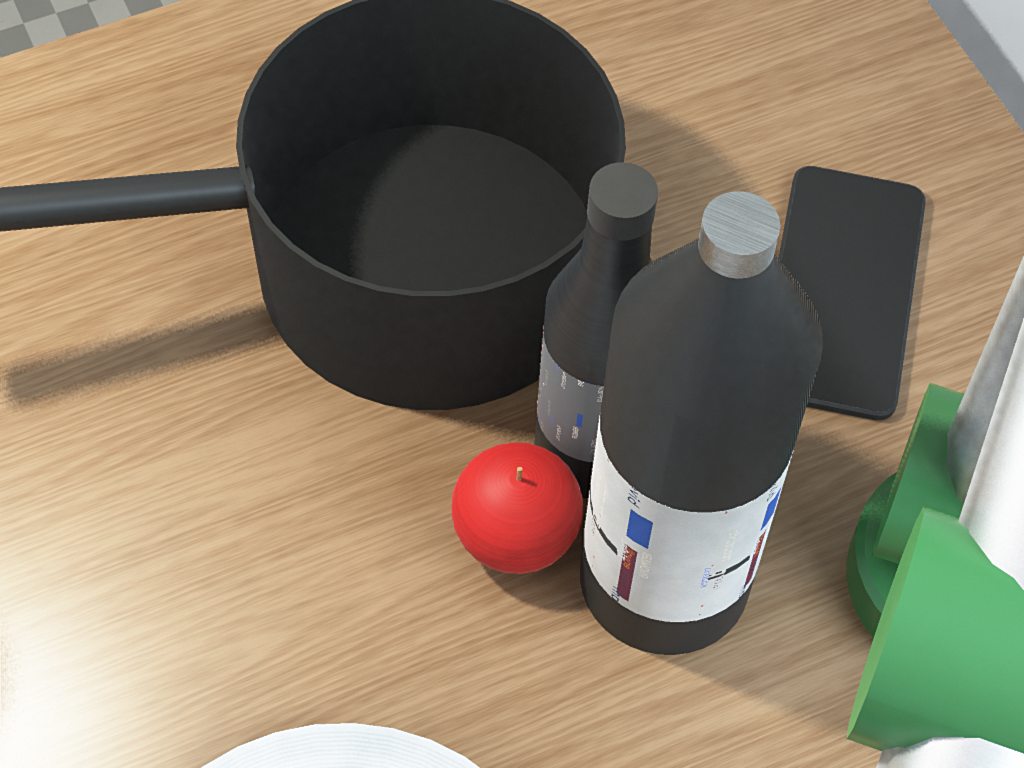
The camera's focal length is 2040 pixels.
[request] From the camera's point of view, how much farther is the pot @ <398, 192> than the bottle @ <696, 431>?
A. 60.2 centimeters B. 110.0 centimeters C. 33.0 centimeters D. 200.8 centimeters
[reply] C. 33.0 centimeters
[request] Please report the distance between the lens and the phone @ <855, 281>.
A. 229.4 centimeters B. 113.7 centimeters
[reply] B. 113.7 centimeters
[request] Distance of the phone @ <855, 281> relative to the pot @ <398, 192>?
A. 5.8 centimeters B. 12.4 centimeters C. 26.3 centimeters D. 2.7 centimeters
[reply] C. 26.3 centimeters
